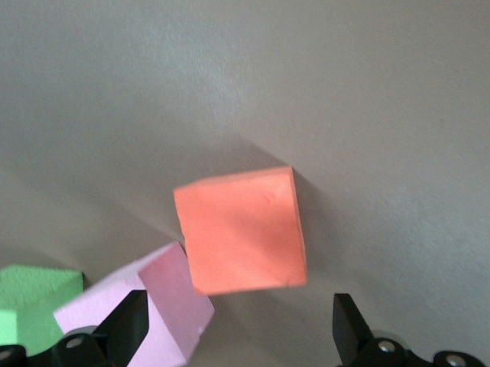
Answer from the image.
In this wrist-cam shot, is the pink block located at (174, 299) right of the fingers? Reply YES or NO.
NO
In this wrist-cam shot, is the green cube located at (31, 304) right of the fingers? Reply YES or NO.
NO
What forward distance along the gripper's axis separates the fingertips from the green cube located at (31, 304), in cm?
approx. 3.4 cm
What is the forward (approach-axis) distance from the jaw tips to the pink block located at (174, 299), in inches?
approx. 1.1 in
